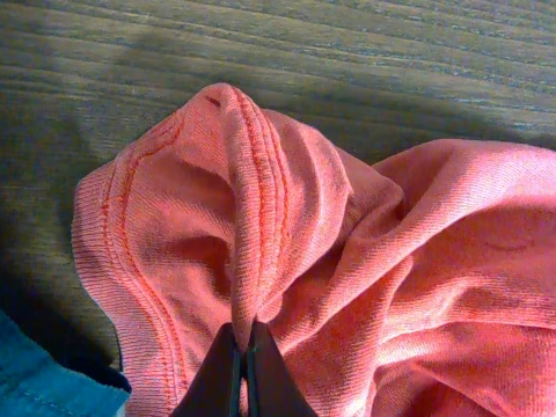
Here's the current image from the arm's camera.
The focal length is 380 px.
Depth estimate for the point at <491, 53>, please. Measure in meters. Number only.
0.150

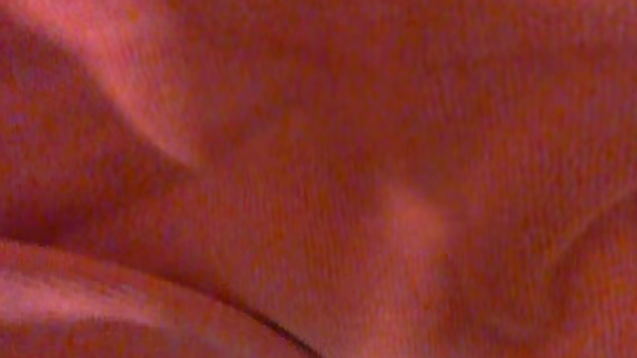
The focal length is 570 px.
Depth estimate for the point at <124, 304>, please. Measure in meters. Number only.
0.090

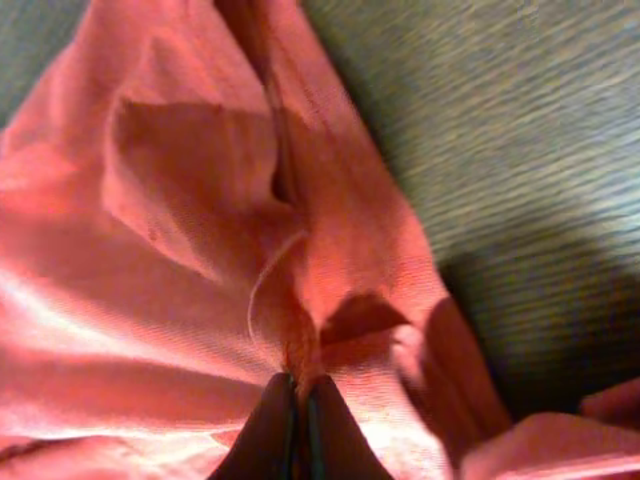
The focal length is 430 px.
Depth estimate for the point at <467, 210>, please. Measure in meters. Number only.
0.108

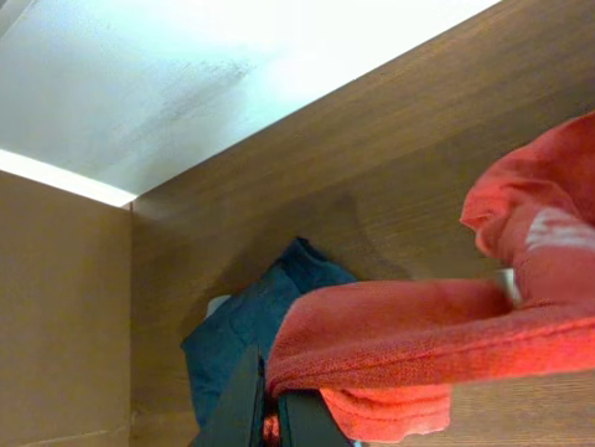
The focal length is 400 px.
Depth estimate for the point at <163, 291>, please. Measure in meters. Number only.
0.715

